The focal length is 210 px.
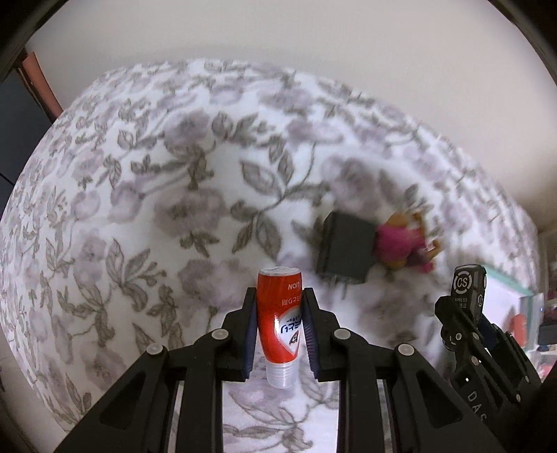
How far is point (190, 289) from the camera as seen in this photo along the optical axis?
0.170 metres

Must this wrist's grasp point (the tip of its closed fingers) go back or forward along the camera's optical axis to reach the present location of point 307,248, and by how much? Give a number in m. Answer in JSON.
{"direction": "forward", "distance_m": 0.056}

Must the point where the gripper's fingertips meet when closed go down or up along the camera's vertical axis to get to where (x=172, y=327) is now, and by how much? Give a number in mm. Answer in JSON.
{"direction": "down", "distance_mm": 41}

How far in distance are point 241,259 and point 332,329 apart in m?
0.115

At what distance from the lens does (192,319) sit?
16.2 centimetres

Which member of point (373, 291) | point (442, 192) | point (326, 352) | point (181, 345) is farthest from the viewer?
point (442, 192)

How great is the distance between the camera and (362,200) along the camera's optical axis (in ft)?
0.670

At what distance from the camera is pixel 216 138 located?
0.724 feet

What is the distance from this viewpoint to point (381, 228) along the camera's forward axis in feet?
0.546

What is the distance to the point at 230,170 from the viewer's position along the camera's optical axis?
0.680 feet

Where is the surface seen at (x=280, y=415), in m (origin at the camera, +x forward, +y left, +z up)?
(0.140, -0.002, -0.153)

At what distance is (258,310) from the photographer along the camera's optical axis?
10.3cm

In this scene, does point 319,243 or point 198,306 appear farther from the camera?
point 319,243

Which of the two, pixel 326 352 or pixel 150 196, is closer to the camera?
pixel 326 352

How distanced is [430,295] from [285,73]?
37.3cm

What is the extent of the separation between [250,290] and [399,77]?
1.197 feet

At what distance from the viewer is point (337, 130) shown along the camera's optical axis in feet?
0.764

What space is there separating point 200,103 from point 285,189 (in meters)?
0.187

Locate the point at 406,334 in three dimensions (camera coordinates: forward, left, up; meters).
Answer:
(0.165, -0.125, -0.092)

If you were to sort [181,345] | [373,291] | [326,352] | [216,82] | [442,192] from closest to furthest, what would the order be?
[326,352], [181,345], [373,291], [442,192], [216,82]

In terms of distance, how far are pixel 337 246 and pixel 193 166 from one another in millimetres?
167

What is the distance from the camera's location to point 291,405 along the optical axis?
0.470 feet

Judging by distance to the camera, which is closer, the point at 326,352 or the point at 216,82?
the point at 326,352

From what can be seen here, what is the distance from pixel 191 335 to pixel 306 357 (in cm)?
9.9

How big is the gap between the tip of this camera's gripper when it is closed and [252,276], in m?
0.051

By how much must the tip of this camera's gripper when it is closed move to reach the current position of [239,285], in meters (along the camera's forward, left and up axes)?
(0.044, 0.032, -0.004)

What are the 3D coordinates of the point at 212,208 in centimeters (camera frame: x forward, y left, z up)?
(19.4, 6.1, 2.9)
